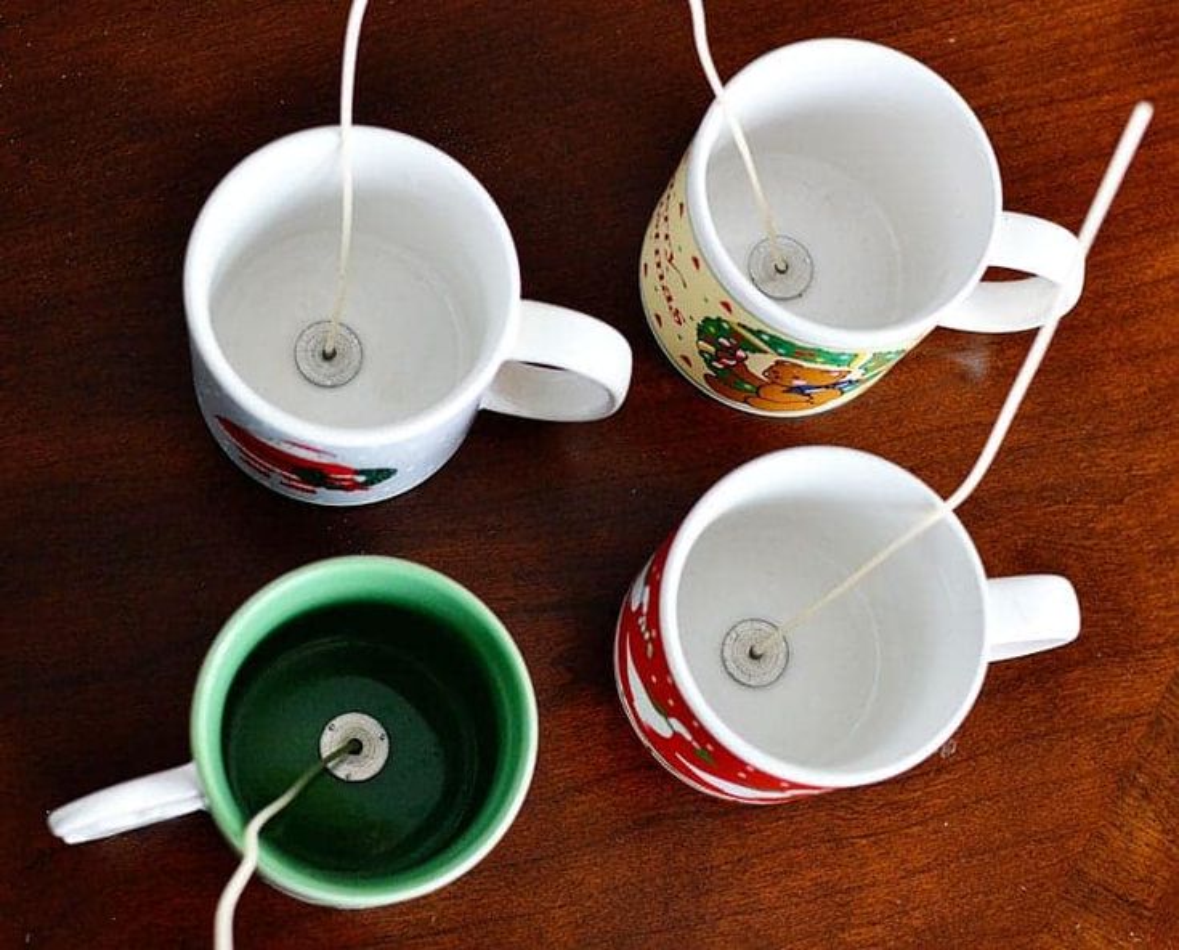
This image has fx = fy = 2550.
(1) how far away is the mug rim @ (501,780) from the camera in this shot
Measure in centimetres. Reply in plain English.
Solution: Measured from the camera, the mug rim @ (501,780) is 57.9 cm away.
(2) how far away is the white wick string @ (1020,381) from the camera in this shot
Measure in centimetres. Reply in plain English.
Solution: Measured from the camera, the white wick string @ (1020,381) is 58.0 cm away.
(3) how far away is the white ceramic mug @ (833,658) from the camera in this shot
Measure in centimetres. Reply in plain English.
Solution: Measured from the camera, the white ceramic mug @ (833,658) is 65.9 cm away.
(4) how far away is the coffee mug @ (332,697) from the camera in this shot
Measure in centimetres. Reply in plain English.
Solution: Measured from the camera, the coffee mug @ (332,697) is 63.1 cm away.
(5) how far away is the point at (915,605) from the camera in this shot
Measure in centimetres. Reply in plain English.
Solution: Measured from the camera, the point at (915,605) is 63.9 cm away.
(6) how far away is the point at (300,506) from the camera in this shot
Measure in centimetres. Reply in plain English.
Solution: Measured from the camera, the point at (300,506) is 64.3 cm away.
